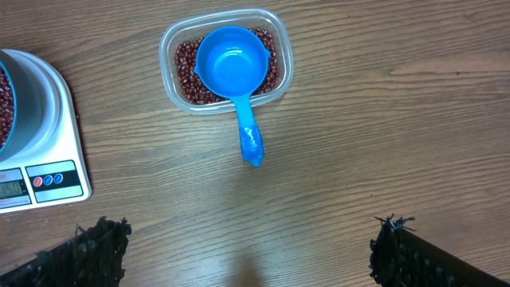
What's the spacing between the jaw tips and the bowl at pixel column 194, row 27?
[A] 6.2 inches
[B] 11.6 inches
B
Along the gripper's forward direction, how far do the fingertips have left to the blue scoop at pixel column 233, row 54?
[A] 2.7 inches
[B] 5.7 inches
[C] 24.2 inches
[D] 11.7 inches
D
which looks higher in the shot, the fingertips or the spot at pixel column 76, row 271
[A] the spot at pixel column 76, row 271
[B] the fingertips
B
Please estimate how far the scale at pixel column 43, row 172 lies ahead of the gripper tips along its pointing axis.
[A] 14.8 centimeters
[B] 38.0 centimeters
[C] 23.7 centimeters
C
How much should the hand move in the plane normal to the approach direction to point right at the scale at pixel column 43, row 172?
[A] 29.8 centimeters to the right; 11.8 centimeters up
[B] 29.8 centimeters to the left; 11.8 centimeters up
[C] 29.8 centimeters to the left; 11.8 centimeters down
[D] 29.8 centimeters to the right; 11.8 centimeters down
C
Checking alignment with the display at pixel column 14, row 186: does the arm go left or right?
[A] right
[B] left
B
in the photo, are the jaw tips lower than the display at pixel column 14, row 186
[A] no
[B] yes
B
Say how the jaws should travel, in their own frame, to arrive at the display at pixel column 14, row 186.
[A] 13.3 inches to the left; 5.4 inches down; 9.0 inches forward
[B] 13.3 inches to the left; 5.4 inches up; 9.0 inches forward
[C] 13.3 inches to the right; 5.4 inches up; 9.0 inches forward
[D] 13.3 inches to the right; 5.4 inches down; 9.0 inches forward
A
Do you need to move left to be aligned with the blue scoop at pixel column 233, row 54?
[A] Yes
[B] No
A
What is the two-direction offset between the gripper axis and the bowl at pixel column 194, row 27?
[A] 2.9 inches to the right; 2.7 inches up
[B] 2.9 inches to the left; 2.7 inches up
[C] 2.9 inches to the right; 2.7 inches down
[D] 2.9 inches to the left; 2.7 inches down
B
